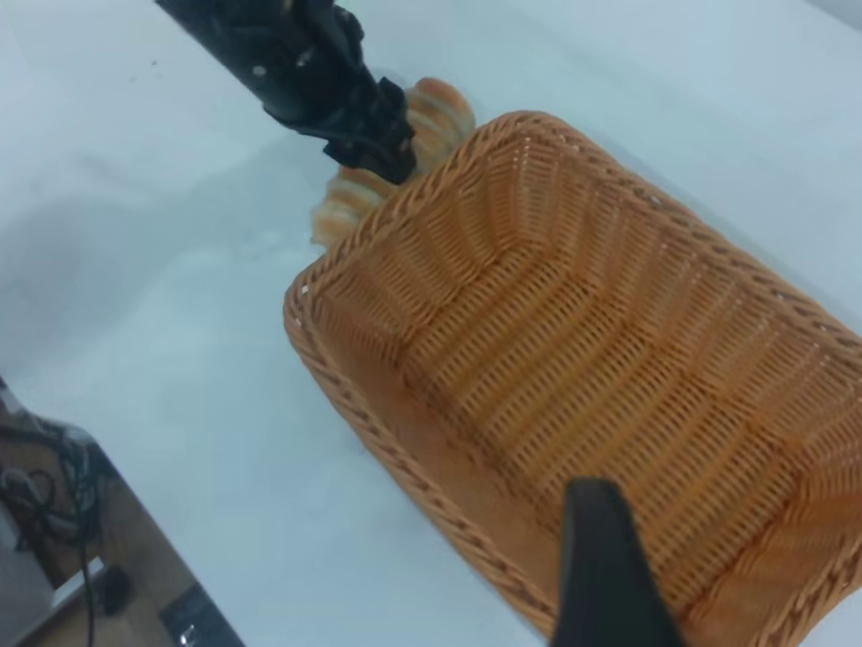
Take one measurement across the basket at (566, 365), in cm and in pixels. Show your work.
True span ≈ 28.5 cm
Opposite edges: (414, 181), (821, 617)
Span in pixels = √((821 − 414)² + (617 − 181)²) = 596 px
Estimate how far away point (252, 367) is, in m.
0.525
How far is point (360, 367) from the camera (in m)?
0.462
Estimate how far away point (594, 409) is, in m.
0.469
